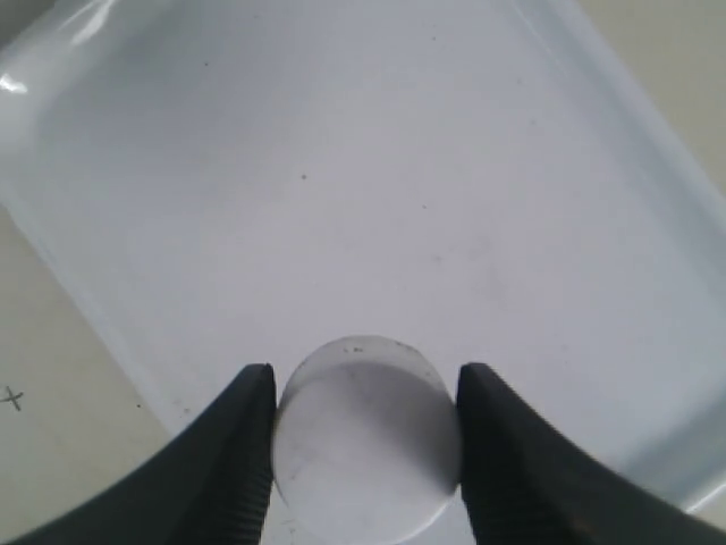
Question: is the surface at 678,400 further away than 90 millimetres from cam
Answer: Yes.

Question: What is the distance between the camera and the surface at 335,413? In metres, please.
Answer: About 0.097 metres.

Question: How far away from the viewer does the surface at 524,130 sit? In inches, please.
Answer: About 7.7 inches.

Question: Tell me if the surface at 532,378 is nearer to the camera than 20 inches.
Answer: Yes.

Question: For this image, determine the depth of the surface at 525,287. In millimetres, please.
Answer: About 200 millimetres.

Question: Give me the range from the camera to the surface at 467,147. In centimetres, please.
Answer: About 19.9 centimetres.

